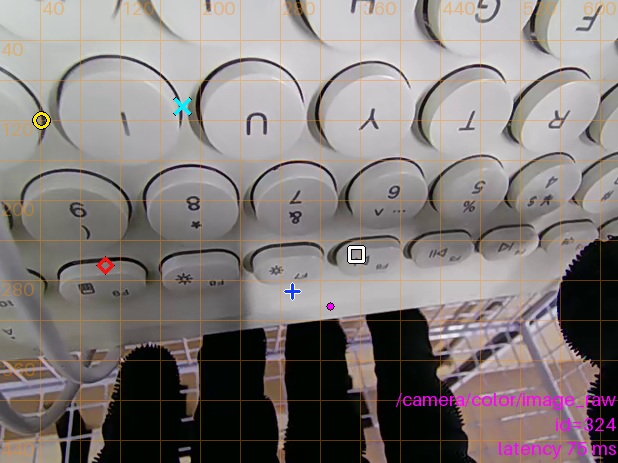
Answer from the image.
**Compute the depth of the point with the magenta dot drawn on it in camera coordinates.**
about 0.106 m

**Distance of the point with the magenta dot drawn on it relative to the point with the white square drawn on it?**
about 0.019 m

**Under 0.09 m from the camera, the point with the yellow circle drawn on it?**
yes

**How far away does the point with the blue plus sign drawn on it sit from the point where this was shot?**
about 0.099 m

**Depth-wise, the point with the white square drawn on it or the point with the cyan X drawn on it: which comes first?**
the point with the cyan X drawn on it

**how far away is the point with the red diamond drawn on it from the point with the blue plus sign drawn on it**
about 0.036 m

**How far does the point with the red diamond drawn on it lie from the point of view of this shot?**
about 0.083 m

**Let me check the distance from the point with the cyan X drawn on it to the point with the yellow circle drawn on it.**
about 0.017 m

